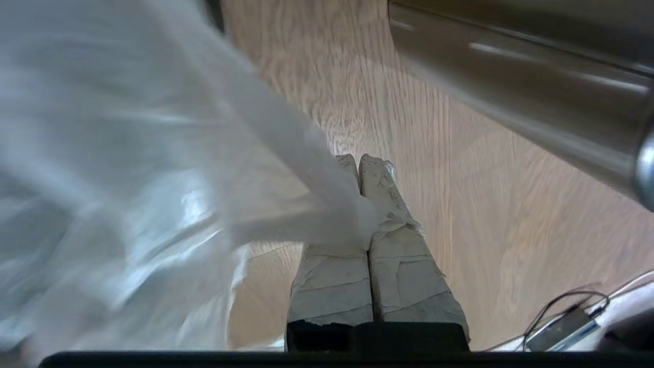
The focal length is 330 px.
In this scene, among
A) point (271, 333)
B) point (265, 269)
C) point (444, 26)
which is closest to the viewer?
point (444, 26)

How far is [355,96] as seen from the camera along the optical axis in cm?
48.0

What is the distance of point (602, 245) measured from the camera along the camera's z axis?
81.3cm

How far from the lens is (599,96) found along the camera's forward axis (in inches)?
7.80

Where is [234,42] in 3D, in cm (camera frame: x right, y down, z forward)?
(-11.1, -17.3, 39.3)

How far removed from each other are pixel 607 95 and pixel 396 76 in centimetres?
31.8

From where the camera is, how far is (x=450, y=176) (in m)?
0.607

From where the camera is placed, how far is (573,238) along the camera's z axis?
77.4 cm

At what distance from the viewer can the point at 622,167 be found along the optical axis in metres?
0.204

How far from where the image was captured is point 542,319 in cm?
92.0

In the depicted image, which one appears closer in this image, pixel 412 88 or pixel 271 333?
pixel 412 88

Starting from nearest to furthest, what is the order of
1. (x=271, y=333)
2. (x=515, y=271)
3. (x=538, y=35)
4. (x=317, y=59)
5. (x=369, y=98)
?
(x=538, y=35)
(x=317, y=59)
(x=369, y=98)
(x=271, y=333)
(x=515, y=271)

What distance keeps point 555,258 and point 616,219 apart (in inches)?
6.62

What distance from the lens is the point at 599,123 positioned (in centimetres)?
20.4

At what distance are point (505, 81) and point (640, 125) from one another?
10.3 centimetres

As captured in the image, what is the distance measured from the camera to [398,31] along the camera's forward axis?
40.7 cm

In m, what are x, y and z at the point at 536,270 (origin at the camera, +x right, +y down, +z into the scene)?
(0.512, 0.203, 0.801)

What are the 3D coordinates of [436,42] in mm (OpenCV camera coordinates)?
(111, -148, 334)

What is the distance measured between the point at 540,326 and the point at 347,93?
0.946 m

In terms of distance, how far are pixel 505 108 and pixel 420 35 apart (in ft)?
0.435

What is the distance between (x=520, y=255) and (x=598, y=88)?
0.664 metres

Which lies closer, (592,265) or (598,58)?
(598,58)

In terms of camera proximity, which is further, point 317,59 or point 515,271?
point 515,271
